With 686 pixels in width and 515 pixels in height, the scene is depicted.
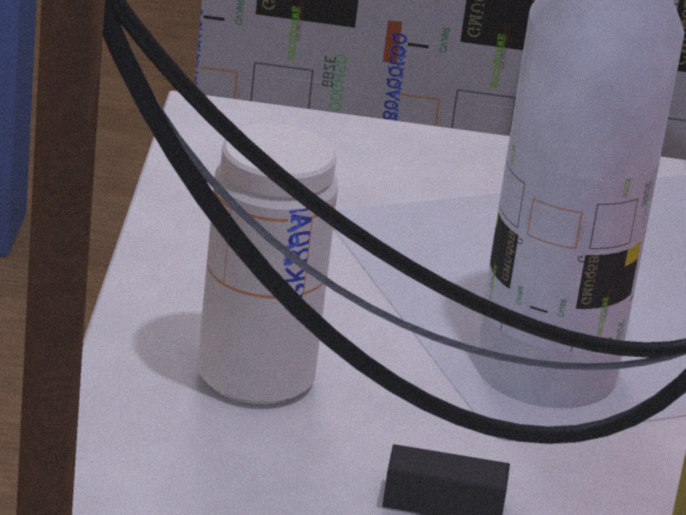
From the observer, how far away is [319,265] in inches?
54.24

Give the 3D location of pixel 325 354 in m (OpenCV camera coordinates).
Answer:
(-0.011, 0.059, 1.469)

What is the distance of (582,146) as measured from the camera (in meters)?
1.357

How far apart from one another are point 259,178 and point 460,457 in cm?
19.1

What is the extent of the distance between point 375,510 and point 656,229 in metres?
0.407

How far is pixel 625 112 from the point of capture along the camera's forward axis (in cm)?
134.8

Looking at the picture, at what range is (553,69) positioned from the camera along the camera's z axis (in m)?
1.346

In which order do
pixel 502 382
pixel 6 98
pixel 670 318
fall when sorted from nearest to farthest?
pixel 502 382
pixel 670 318
pixel 6 98

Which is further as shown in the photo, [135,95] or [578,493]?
[578,493]

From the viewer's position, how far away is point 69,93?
0.948m

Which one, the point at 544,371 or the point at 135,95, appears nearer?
the point at 135,95

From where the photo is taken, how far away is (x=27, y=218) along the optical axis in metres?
3.151

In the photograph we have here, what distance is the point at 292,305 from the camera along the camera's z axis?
1.045 metres

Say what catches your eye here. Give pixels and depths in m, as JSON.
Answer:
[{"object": "jar", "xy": [236, 304], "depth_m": 1.377}]

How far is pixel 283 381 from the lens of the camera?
140.3 centimetres

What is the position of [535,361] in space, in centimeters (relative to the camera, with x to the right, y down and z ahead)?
(8.8, 4.8, 110.9)

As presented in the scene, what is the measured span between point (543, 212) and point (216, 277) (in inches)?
7.51

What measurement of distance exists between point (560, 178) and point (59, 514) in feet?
1.418
